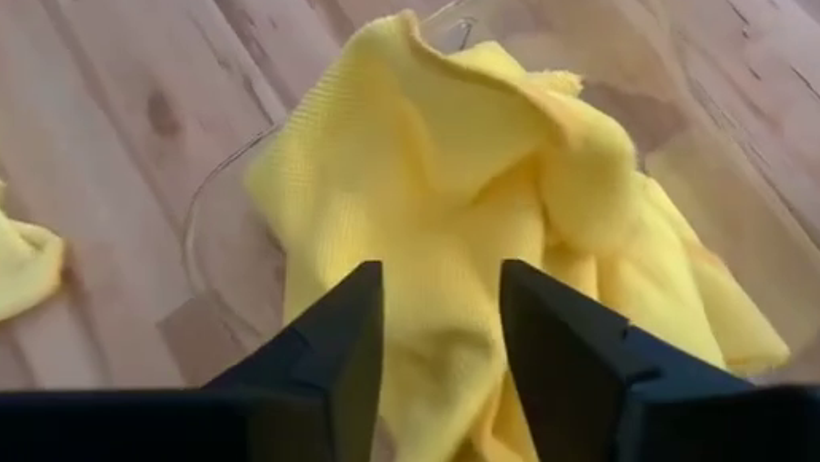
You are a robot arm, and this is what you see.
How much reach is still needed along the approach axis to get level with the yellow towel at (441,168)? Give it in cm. 4.6 centimetres ahead.
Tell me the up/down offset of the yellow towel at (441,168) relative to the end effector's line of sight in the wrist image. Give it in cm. 1.0 centimetres up relative to the gripper axis.
